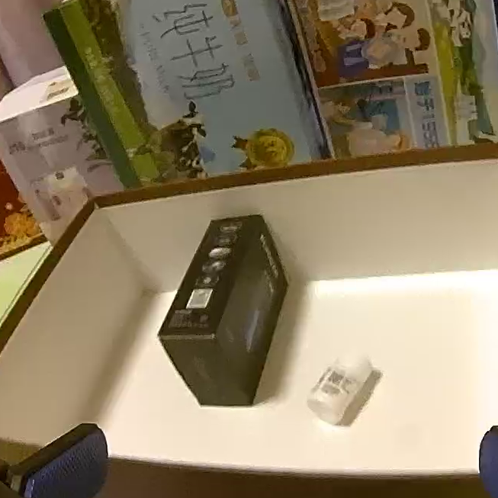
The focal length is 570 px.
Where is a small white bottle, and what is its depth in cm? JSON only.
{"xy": [343, 379], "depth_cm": 37.8}
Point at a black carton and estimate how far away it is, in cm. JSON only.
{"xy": [216, 331], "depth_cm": 36.5}
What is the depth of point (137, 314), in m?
0.522
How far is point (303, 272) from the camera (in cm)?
48.5
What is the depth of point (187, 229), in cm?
47.4
